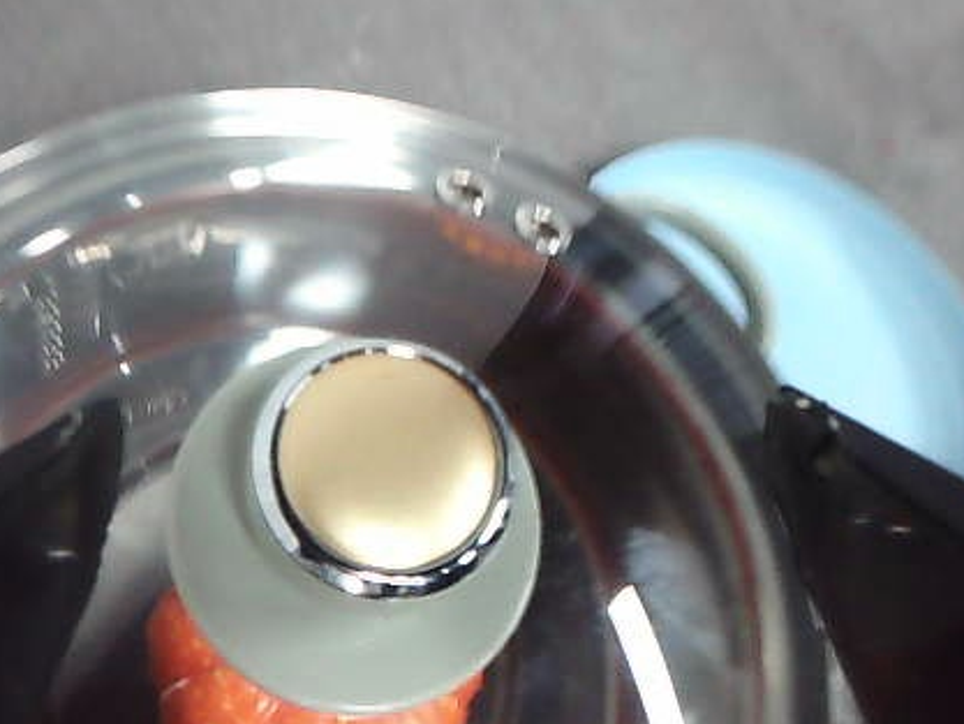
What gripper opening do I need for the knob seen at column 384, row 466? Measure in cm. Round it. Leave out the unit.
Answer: 7
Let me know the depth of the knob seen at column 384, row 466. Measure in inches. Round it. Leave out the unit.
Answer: 7
